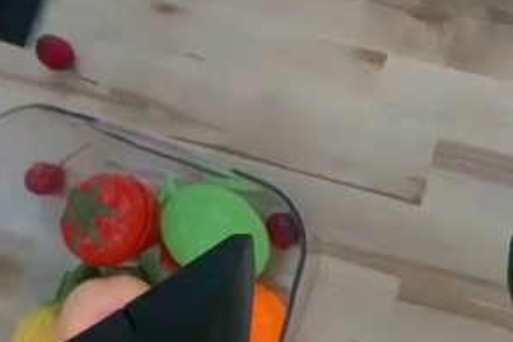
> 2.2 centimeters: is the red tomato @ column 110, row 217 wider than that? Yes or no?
Yes.
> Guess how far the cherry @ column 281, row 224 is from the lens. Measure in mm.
339 millimeters.
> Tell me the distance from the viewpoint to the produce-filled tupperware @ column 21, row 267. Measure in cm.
36.8 centimeters.
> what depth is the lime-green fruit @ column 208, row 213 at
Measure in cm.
31.2 centimeters.
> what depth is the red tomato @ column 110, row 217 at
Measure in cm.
31.1 centimeters.
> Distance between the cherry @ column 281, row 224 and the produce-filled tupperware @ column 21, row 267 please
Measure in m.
0.178 meters.
